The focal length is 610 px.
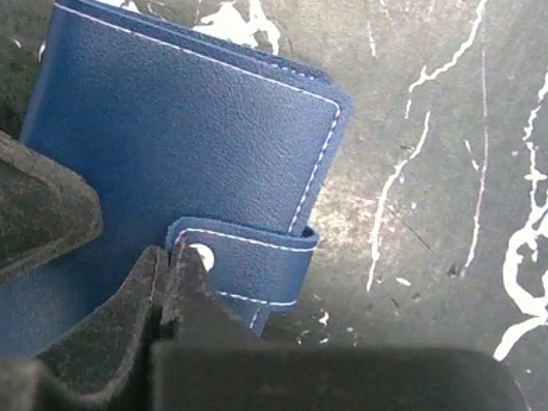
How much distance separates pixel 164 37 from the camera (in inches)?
5.53

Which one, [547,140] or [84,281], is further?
[547,140]

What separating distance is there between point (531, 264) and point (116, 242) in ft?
0.40

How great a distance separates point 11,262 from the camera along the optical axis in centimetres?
12.8

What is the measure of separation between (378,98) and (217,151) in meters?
0.05

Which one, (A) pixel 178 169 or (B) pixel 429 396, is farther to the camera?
(A) pixel 178 169

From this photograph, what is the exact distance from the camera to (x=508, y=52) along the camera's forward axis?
0.17m

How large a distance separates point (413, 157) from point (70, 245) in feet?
0.32

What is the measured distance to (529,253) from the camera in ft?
0.62

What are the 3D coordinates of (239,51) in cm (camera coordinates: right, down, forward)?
(-0.9, -3.8, 14.8)

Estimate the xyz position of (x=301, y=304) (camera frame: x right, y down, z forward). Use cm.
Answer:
(0.8, 2.9, 18.4)

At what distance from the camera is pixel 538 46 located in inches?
6.66

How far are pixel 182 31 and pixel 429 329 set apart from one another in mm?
115

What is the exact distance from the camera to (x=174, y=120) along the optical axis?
0.15 metres

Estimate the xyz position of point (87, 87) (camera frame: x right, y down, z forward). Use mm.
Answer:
(-45, -29, 142)

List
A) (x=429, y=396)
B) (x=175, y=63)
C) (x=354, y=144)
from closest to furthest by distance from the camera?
(x=429, y=396) < (x=175, y=63) < (x=354, y=144)

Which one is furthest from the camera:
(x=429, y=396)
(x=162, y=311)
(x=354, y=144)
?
(x=354, y=144)

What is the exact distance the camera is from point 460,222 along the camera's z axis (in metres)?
0.18

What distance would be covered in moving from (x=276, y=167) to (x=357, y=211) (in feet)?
0.12

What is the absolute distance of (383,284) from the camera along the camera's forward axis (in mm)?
185

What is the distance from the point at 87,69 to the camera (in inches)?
5.55

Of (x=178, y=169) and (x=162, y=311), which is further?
(x=178, y=169)

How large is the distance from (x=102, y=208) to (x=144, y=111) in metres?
0.03
